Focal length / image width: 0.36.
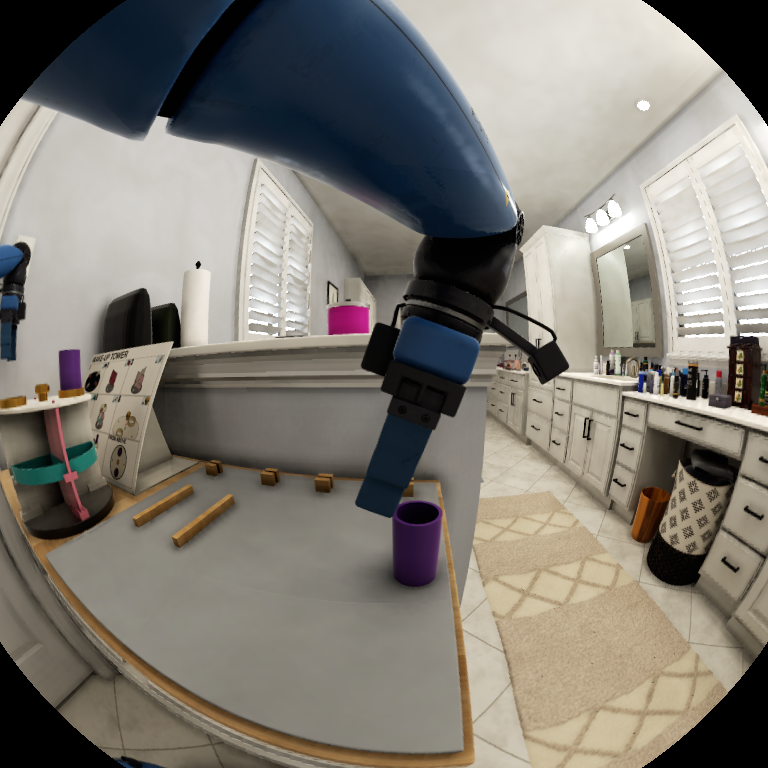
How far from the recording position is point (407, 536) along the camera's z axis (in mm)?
206

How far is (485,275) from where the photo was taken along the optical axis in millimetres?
166

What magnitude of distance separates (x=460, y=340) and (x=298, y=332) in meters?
2.226

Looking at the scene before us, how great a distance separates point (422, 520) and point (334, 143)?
27.7cm

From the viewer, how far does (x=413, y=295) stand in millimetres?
187

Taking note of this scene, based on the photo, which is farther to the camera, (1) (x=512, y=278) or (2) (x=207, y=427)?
(1) (x=512, y=278)

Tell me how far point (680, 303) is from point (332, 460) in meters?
2.352

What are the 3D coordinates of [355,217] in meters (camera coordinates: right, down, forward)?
(-0.339, -1.980, 2.901)

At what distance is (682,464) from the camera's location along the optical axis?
786 mm

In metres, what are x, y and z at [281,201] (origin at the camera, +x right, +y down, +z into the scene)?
(-0.785, -1.397, 1.718)

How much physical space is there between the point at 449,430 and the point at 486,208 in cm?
40.4

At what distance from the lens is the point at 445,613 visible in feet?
0.570

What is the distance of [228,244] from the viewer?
124.9 centimetres

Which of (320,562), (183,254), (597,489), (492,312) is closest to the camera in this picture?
(492,312)

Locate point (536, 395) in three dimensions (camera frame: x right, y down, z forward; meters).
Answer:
(1.610, 0.121, 2.643)

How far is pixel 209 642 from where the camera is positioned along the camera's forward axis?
0.118 meters

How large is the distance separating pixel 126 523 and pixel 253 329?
5.023 ft

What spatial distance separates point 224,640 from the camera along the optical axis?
4.91 inches

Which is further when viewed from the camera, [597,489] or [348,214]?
[348,214]

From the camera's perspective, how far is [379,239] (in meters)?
3.601

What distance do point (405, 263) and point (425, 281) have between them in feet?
16.363

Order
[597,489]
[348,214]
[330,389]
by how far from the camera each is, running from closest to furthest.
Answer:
[330,389] < [597,489] < [348,214]

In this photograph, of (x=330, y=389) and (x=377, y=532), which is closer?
(x=377, y=532)
